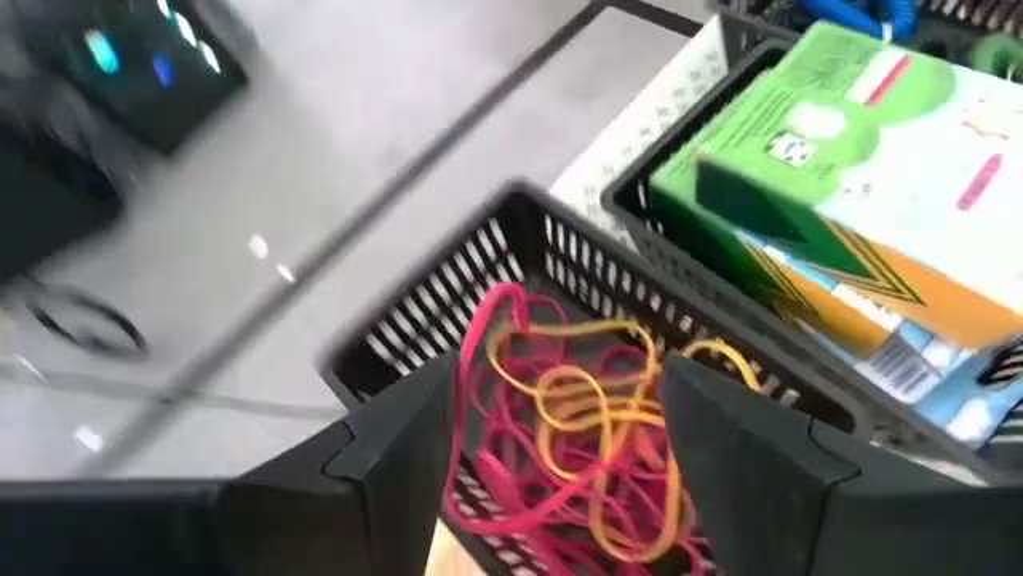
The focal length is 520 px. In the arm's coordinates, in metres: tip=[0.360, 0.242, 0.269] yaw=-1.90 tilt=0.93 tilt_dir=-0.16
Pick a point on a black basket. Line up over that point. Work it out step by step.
Black basket: pixel (523, 242)
Where the gripper would land: (602, 482)
Error right in the image: about -0.025 m
Error up in the image: about 0.101 m
Image right, in the arm's axes = (cos(yaw), sin(yaw)) = (cos(-1.90), sin(-1.90)) = (-0.323, -0.946)
Image up, in the arm's axes = (-sin(yaw), cos(yaw)) = (0.946, -0.323)
Move = error right * image right + error up * image up = -0.025 * (-0.323, -0.946) + 0.101 * (0.946, -0.323) = (0.104, -0.009) m
New position = tip + move = (0.360, 0.242) + (0.104, -0.009) = (0.464, 0.233) m
Distance to move = sqrt(0.104^2 + (-0.009)^2) = 0.104 m
Already lined up (within 0.02 m)? 0.104 >= 0.02, so no
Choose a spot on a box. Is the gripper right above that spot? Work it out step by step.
Box: pixel (860, 167)
Where the gripper would land: (602, 482)
Error right in the image: about 0.089 m
Error up in the image: about 0.071 m
Image right, in the arm's axes = (cos(yaw), sin(yaw)) = (cos(-1.90), sin(-1.90)) = (-0.323, -0.946)
Image up, in the arm's axes = (-sin(yaw), cos(yaw)) = (0.946, -0.323)
Move = error right * image right + error up * image up = 0.089 * (-0.323, -0.946) + 0.071 * (0.946, -0.323) = (0.038, -0.107) m
New position = tip + move = (0.360, 0.242) + (0.038, -0.107) = (0.398, 0.135) m
Distance to move = sqrt(0.038^2 + (-0.107)^2) = 0.114 m
Lined up (within 0.02 m)? 0.114 >= 0.02, so no
